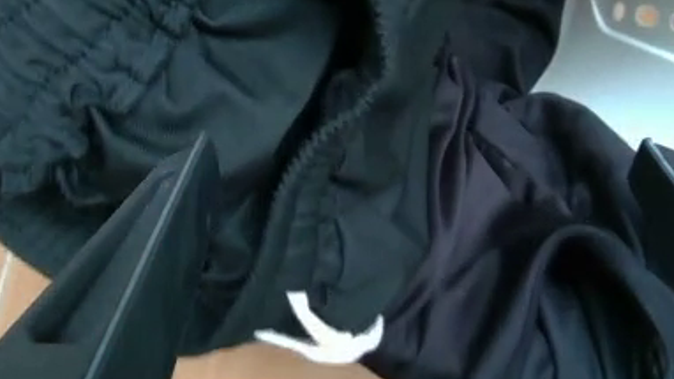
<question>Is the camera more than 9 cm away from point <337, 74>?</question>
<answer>Yes</answer>
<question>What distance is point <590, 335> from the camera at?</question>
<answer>Approximately 28.8 cm</answer>
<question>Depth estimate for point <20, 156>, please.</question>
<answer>Approximately 19.9 cm</answer>
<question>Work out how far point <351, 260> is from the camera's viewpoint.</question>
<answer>Approximately 23.0 cm</answer>
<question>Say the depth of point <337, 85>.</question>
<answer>Approximately 20.1 cm</answer>
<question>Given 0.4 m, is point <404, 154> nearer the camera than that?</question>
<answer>Yes</answer>
